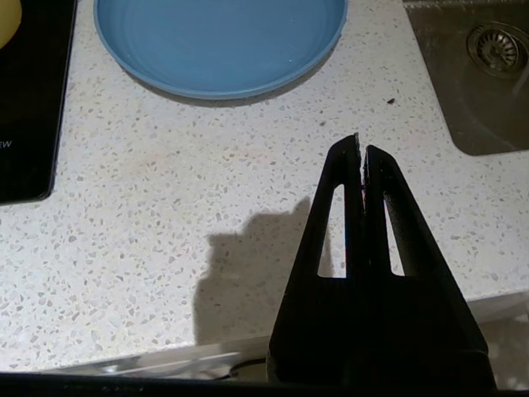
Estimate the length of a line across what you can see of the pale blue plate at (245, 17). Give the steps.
True size ≈ 19.7 cm
Opposite edges: (94, 17), (346, 17)
Size in the image = 346 − 94 = 252 px
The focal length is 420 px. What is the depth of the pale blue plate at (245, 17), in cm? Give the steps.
Depth = focal length × true size ÷ size in the image = 420 × 19.7 ÷ 252 = 32.8 cm
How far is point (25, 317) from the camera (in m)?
0.249
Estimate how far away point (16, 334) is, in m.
0.245
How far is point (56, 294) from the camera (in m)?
0.256
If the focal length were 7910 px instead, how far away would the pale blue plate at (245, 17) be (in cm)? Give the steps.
Depth = focal length × true size ÷ size in the image = 7910 × 19.7 ÷ 252 = 618.4 cm
